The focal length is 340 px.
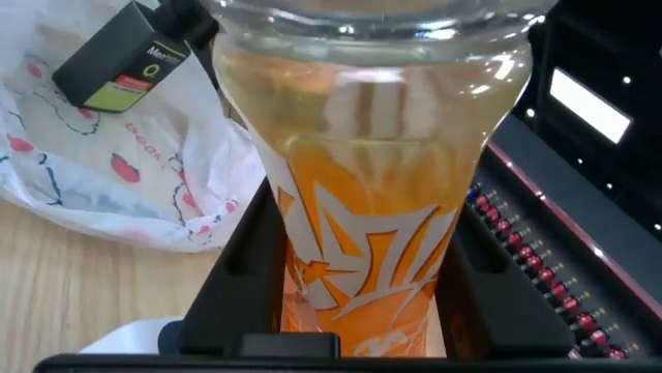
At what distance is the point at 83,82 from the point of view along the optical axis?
0.272 metres

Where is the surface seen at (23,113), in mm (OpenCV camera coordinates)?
(-198, -48, 217)

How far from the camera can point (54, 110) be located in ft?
0.804

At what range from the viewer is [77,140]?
0.801 ft

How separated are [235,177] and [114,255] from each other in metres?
0.151

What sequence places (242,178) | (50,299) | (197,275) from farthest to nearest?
(242,178) → (197,275) → (50,299)

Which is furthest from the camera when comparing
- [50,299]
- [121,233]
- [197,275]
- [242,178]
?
[242,178]

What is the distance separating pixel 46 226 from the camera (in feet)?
0.613

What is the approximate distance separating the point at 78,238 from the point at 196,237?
0.257ft

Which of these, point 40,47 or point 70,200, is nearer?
point 70,200

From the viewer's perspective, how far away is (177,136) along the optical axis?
37.8cm

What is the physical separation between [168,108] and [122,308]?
264mm

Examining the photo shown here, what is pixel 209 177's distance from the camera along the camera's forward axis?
1.134ft

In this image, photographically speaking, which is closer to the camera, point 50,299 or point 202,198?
point 50,299

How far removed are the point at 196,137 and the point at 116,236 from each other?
203mm

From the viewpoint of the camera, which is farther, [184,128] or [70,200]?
[184,128]

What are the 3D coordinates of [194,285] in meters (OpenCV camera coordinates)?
(-0.101, 0.073, 0.254)

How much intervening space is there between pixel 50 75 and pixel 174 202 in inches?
5.46

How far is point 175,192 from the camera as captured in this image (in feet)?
1.012

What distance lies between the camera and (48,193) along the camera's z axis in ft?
0.599

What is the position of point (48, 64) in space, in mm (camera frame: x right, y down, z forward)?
(-232, -101, 276)

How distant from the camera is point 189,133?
0.391 metres

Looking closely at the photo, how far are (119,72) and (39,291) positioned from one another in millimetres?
186
